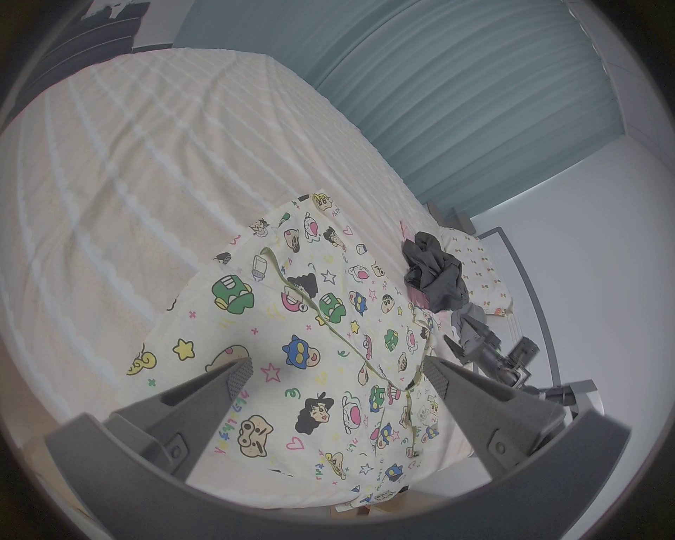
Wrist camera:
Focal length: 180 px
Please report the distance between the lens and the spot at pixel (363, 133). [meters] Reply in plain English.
The camera is separated from the spot at pixel (363, 133) by 1.169 m.
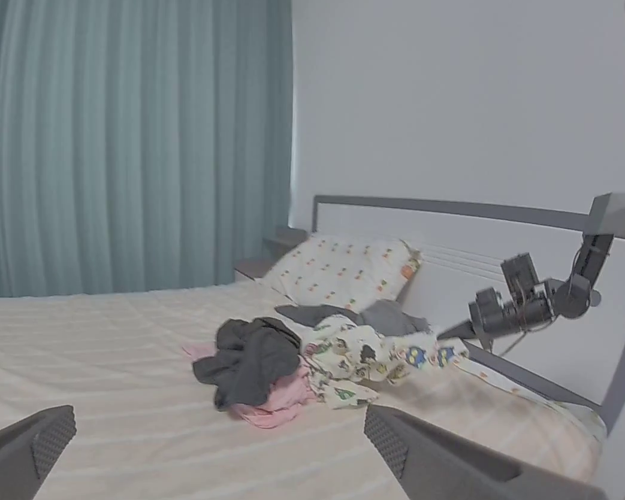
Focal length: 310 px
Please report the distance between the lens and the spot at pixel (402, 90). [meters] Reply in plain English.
The camera is separated from the spot at pixel (402, 90) by 1.185 m.
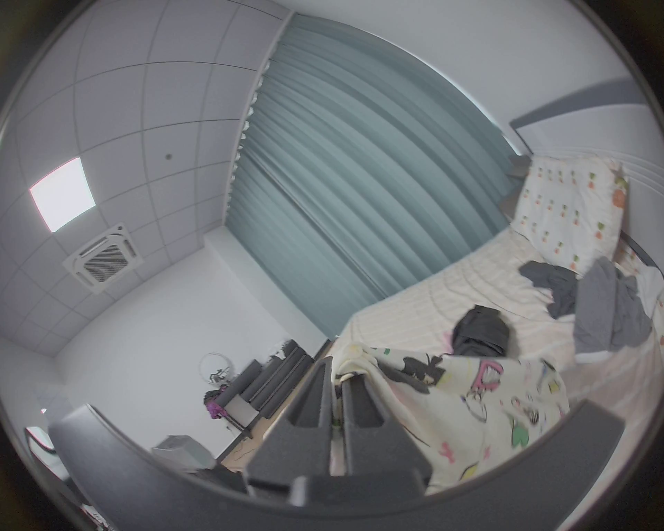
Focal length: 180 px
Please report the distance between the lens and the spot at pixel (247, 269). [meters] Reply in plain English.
The camera is separated from the spot at pixel (247, 269) by 2.949 m.
